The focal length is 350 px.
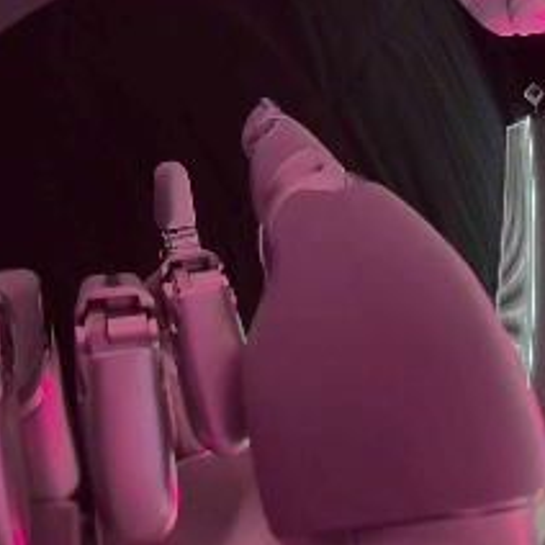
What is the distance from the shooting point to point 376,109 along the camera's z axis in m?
1.062

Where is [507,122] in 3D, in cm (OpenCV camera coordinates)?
(229.3, -113.4, 279.4)

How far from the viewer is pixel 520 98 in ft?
8.624

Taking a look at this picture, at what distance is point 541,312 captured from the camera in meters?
1.482

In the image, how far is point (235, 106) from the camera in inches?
26.39

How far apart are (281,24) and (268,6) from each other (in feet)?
0.164

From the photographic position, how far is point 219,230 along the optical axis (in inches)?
24.30

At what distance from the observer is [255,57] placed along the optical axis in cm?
72.4

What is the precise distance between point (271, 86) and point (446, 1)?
218.5 cm

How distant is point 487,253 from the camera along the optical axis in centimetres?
169.2

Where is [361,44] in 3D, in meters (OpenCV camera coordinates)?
(0.305, -0.618, 1.061)

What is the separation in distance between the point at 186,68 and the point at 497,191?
2.275m

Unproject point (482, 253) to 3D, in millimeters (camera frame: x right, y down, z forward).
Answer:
(1091, -67, 1622)

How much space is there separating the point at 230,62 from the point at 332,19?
492mm

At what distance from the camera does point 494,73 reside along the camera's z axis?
2.558 metres

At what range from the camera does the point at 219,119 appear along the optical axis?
64.1cm

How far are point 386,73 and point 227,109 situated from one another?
0.785 meters
